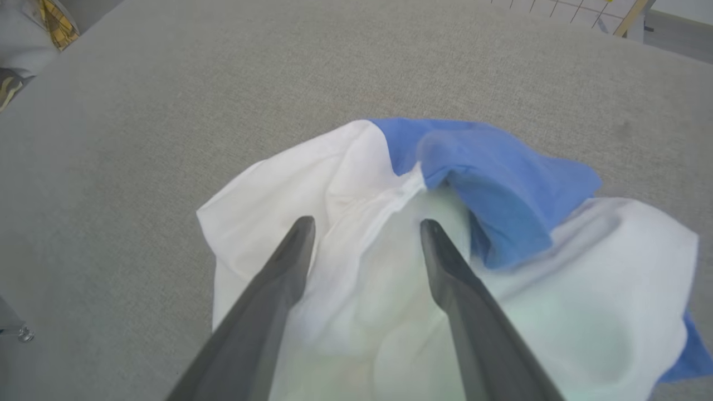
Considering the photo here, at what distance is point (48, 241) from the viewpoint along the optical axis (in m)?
0.229

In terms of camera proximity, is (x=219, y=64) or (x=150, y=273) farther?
(x=219, y=64)

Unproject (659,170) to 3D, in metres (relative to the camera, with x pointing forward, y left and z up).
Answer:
(0.180, -0.207, 0.019)

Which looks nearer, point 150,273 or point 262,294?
point 262,294

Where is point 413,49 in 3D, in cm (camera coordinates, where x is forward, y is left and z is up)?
(25.3, -5.2, 13.8)

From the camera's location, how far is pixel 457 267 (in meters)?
0.084

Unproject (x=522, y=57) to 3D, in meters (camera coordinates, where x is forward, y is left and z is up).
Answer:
(0.237, -0.145, 0.123)

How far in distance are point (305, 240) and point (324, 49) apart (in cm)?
22.9

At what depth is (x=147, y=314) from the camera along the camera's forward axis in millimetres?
191

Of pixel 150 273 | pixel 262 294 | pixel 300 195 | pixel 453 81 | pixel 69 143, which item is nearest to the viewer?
pixel 262 294

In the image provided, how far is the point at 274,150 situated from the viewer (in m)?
0.220

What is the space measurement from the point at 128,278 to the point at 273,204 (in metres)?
0.144

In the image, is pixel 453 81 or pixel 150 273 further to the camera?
pixel 453 81

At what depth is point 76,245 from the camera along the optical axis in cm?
22.1

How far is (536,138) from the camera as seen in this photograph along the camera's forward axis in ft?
0.649

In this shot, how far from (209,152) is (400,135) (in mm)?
160

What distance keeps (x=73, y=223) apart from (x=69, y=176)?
0.051 metres

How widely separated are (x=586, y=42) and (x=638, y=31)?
2.127 feet

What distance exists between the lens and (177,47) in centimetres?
29.7

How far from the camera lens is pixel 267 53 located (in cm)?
27.1

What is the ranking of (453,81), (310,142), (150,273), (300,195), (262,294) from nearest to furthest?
(262,294)
(300,195)
(310,142)
(150,273)
(453,81)

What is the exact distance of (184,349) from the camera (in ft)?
0.586

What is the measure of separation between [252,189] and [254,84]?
138 millimetres
